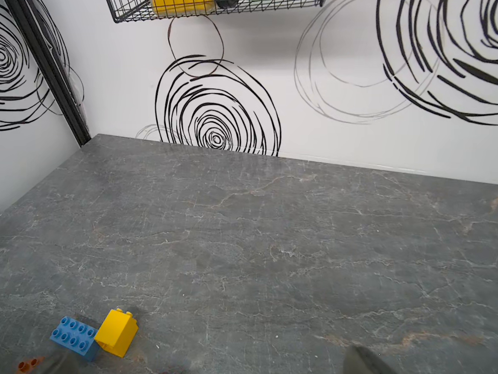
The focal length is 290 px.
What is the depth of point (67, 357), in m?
0.090
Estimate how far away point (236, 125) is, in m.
0.623
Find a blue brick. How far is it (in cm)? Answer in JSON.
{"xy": [74, 334], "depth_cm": 37.6}
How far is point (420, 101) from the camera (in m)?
0.443
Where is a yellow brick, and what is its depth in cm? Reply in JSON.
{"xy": [120, 327], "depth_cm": 36.0}
